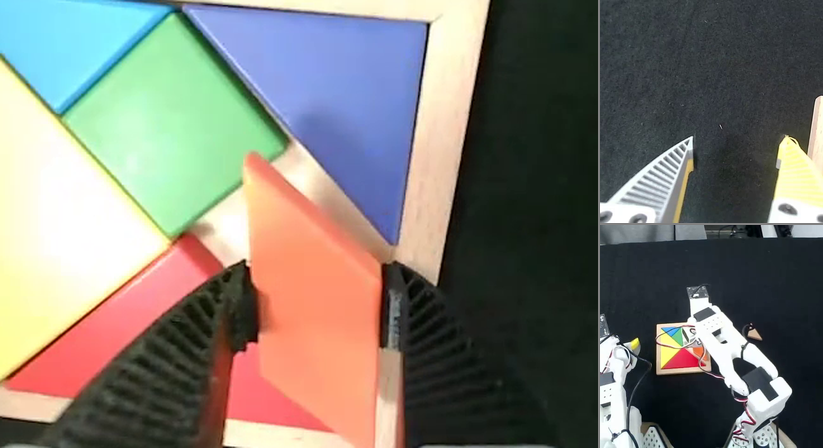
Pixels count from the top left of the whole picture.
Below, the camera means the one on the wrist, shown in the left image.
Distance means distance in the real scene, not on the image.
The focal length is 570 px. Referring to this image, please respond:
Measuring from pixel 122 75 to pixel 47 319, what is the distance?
6.8 centimetres

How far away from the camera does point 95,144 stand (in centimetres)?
13.2

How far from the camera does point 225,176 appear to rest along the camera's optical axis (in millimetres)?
131

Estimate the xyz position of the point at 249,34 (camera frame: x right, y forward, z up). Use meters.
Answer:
(-0.010, 0.119, 0.039)

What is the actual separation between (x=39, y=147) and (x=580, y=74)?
0.12 meters

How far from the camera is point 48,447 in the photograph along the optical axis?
0.269ft

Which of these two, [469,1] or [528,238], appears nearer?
[469,1]

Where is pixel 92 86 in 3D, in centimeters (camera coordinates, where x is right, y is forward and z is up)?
(-4.5, 12.7, 3.0)

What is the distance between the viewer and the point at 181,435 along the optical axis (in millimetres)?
85

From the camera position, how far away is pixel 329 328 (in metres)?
0.12

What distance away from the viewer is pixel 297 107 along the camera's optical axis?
123mm

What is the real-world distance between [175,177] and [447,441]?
0.269ft

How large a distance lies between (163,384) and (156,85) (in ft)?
0.21

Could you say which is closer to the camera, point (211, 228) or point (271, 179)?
point (271, 179)

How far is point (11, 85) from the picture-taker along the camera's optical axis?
0.13 meters

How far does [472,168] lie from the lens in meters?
0.13

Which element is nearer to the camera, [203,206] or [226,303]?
[226,303]
